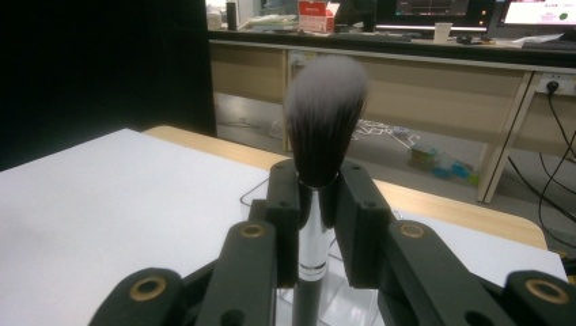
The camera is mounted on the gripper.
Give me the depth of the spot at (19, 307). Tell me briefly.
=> The camera sees the spot at (19, 307) at a depth of 278 millimetres.
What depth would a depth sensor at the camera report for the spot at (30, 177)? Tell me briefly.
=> The spot at (30, 177) lies at roughly 485 millimetres from the camera.
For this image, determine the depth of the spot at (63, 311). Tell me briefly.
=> The range from the camera to the spot at (63, 311) is 275 millimetres.
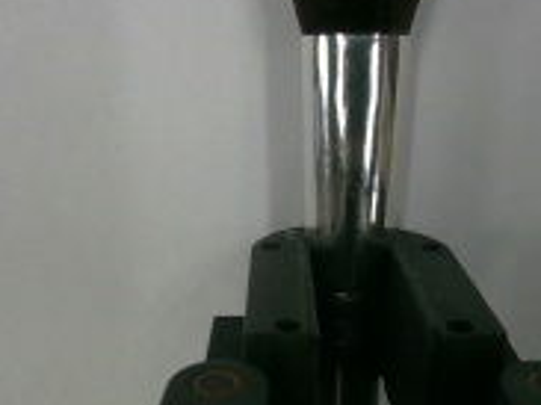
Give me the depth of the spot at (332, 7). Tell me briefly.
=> The camera sees the spot at (332, 7) at a depth of 82 millimetres.
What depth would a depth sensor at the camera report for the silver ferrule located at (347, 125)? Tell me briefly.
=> The silver ferrule located at (347, 125) lies at roughly 85 millimetres from the camera.
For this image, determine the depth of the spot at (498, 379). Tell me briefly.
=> The range from the camera to the spot at (498, 379) is 67 millimetres.
